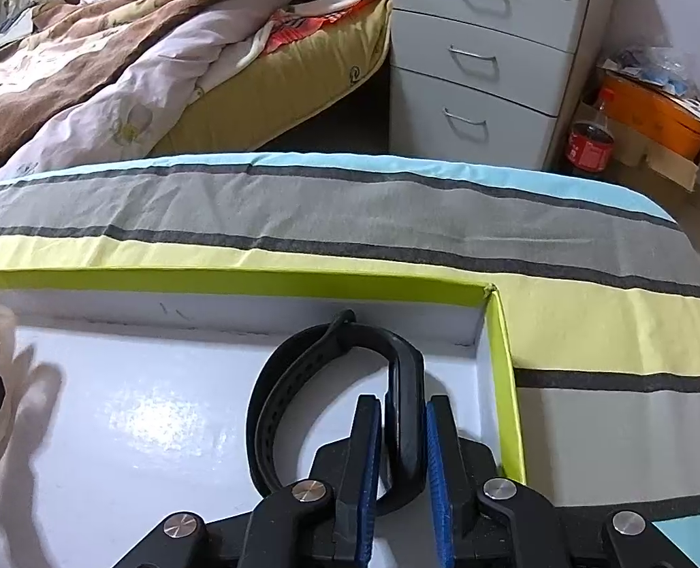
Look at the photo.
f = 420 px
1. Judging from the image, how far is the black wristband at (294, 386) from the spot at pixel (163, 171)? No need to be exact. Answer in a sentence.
The actual distance between the black wristband at (294, 386) and the spot at pixel (163, 171) is close to 0.17 metres.
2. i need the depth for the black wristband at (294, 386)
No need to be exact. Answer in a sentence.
From where the picture was taken, the black wristband at (294, 386) is about 0.13 metres away.
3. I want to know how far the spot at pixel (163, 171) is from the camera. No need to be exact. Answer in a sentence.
The picture puts the spot at pixel (163, 171) at a depth of 0.23 metres.
